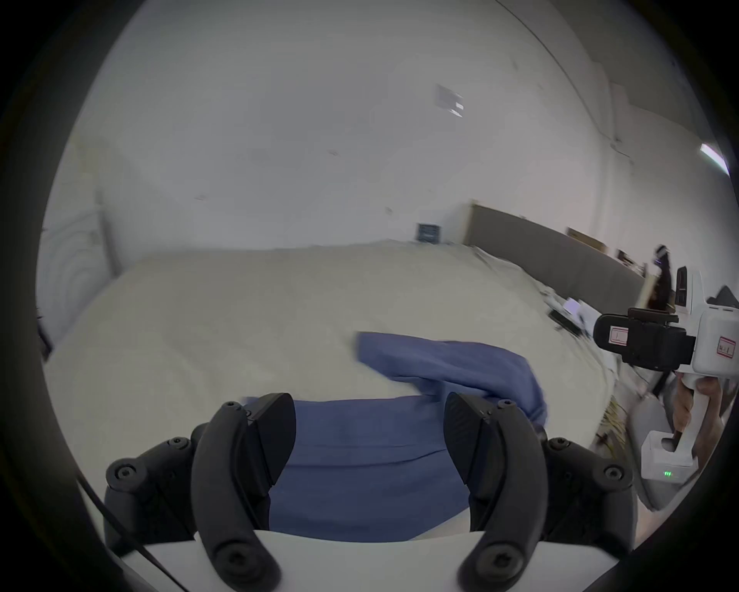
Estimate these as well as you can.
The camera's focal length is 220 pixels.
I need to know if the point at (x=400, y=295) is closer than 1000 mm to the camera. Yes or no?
yes
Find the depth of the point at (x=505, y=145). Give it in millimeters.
I'd estimate 1225 mm.
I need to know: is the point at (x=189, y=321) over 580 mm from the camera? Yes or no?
no
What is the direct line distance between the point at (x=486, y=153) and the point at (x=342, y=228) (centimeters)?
Just about 119.6 cm.
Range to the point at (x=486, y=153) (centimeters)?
Its depth is about 121.5 cm.
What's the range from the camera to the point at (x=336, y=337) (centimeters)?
It's roughly 42.4 cm from the lens.
